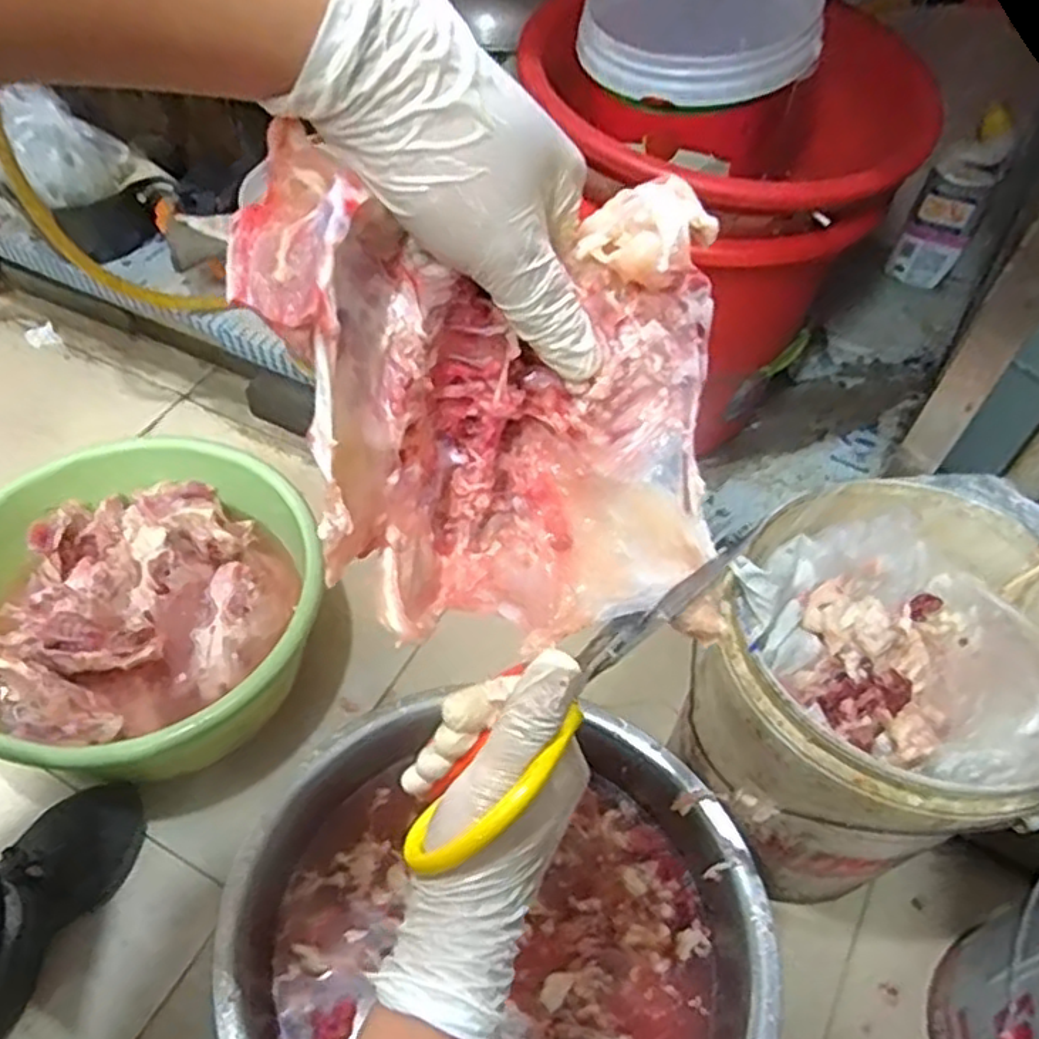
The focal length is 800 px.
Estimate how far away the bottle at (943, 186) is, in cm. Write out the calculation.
Edge pixels: (1001, 105), (906, 285)
Physical size ≈ 29.1 cm
Size in pixels = √((1001 − 906)² + (285 − 105)²) = 204 px
Distance = focal length × physical size ÷ size in pixels = 800 × 29.1 ÷ 204 = 114.1 cm
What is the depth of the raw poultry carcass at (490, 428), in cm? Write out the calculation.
Edge pixels: (276, 124), (695, 568)
Physical size ≈ 23.3 cm
Size in pixels = √((695 − 276)² + (568 − 124)²) = 610 px
Distance = focal length × physical size ÷ size in pixels = 800 × 23.3 ÷ 610 = 30.6 cm
